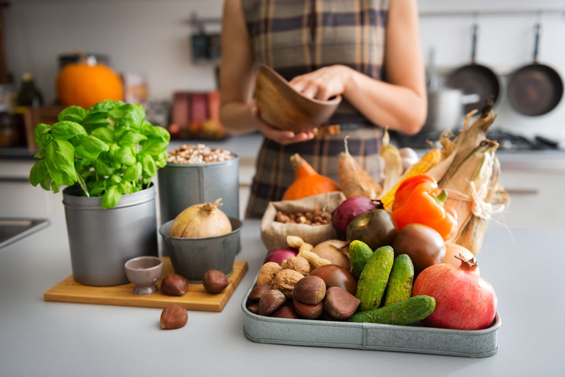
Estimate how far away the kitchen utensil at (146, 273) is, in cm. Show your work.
Opposite edges: (143, 256), (143, 295)
Physical size ≈ 5.3 cm
Apparent size = 295 - 256 = 39 px
Focal length ≈ 530 px
Depth = focal length · physical size / apparent size = 530 · 5.3 / 39 = 72.0 cm
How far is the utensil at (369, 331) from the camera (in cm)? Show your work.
Opposite edges: (241, 310), (498, 346)
Physical size ≈ 33.5 cm
Apparent size = √((498 - 241)² + (346 - 310)²) = 260 px
Depth = focal length · physical size / apparent size = 530 · 33.5 / 260 = 68.3 cm
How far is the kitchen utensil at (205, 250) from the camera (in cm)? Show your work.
Opposite edges: (163, 248), (240, 248)
Physical size ≈ 11.3 cm
Apparent size = 240 - 163 = 77 px
Depth = focal length · physical size / apparent size = 530 · 11.3 / 77 = 77.8 cm
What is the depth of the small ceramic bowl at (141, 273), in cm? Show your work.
Opposite edges: (143, 256), (143, 295)
Physical size ≈ 5.3 cm
Apparent size = 295 - 256 = 39 px
Depth = focal length · physical size / apparent size = 530 · 5.3 / 39 = 72.0 cm
